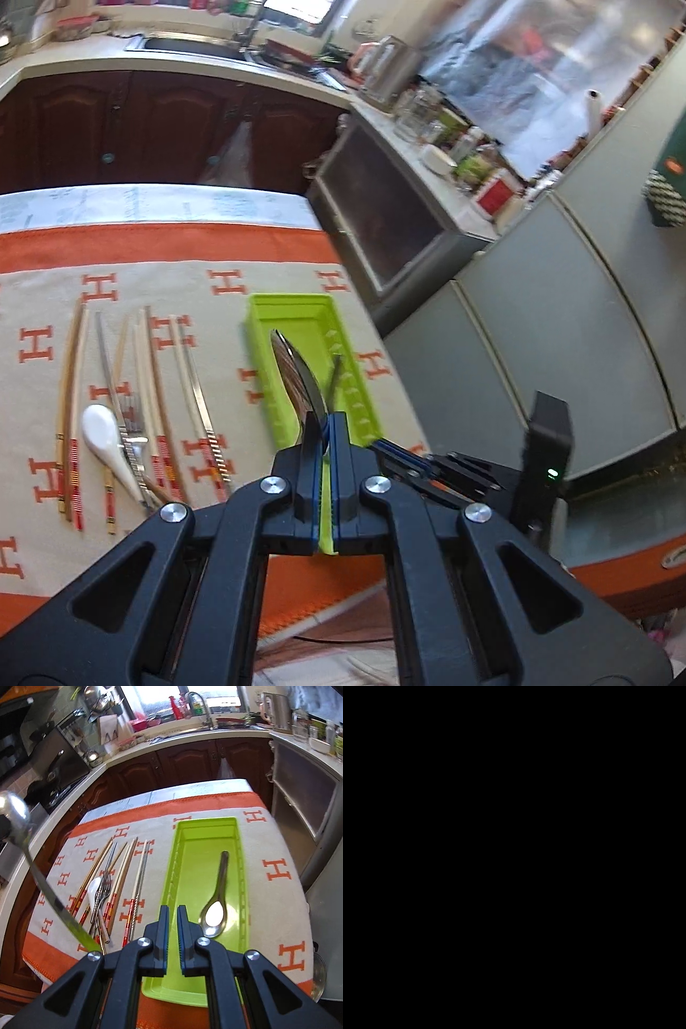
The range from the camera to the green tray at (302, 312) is 43.4 cm.
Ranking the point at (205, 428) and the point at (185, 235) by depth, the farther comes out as the point at (185, 235).
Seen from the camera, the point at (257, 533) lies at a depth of 6.4 cm.
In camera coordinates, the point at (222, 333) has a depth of 37.3 cm.
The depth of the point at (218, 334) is 37.0 cm.
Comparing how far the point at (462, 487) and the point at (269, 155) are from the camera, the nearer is the point at (462, 487).
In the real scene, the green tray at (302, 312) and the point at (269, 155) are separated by 84.3 cm, point to point.
